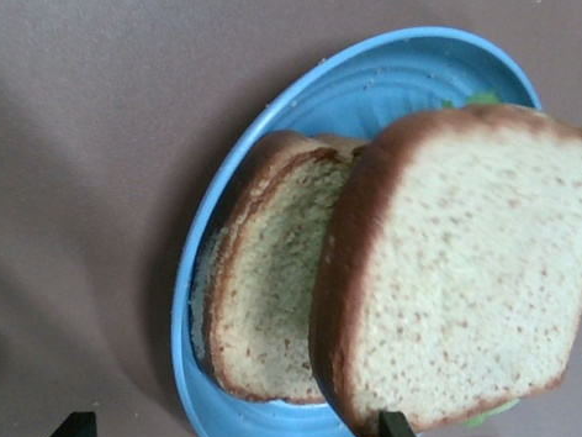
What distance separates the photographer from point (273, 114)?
143mm

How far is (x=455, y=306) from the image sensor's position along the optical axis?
0.157 meters

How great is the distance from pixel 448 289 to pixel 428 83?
0.281 feet

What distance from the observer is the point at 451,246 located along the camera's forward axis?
0.153 metres

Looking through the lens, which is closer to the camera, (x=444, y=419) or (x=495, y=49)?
(x=444, y=419)

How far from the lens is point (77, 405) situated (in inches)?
6.51

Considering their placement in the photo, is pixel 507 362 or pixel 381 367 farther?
pixel 507 362

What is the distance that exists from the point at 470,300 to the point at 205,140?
0.104m

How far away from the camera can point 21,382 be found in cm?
15.2

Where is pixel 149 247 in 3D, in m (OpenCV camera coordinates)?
(-0.049, 0.010, 0.163)

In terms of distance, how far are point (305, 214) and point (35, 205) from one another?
0.274 feet

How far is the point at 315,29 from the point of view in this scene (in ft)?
0.562

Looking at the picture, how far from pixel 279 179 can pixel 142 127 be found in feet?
0.151

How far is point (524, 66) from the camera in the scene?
238mm

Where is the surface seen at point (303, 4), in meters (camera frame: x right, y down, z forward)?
(0.004, -0.073, 0.166)

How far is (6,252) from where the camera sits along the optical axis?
138mm

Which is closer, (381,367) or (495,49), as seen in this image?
(381,367)

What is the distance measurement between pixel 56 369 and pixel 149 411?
4.3 cm

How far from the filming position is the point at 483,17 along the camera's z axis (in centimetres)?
21.4

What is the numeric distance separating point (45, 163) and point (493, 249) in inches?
5.68

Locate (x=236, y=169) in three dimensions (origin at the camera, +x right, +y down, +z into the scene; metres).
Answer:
(-0.018, -0.015, 0.152)
